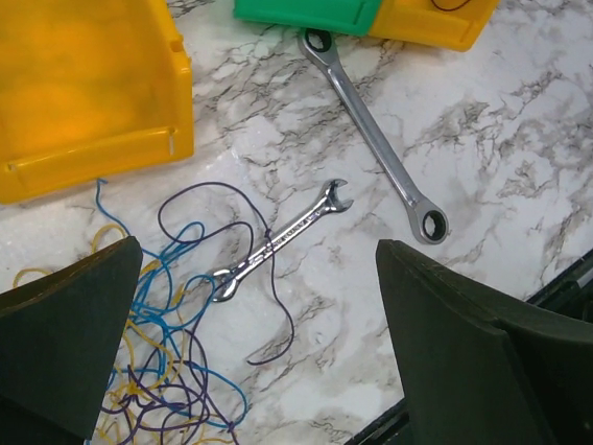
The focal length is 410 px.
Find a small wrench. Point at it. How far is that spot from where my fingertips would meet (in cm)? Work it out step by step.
Where the fingertips would meet: at (260, 250), depth ≈ 14.9 cm
Small wrench: at (328, 204), depth ≈ 34.6 cm
Forward = object depth − fingertip depth = 34.6 − 14.9 = 19.7 cm
Right of the fingertips ≈ 4.8 cm
Down from the fingertips ≈ -1.5 cm
Total distance = √(forward² + right² + down²) = √(19.7² + 4.8² + (-1.5)²) = 20.3 cm
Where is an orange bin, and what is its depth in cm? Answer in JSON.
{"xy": [68, 76], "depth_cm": 28.1}
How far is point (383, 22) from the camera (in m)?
0.35
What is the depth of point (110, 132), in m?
0.29
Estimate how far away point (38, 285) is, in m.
0.10
